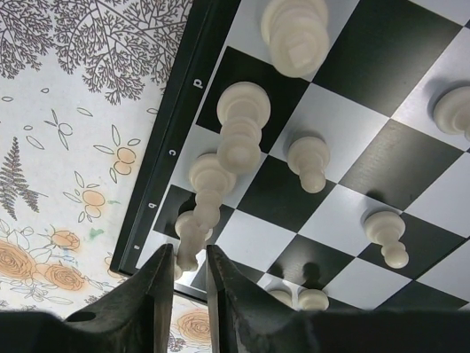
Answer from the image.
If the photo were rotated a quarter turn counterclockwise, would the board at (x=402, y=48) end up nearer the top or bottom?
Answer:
top
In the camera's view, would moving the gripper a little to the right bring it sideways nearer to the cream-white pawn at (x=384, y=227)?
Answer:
yes
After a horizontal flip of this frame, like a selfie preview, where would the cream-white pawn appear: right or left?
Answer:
left
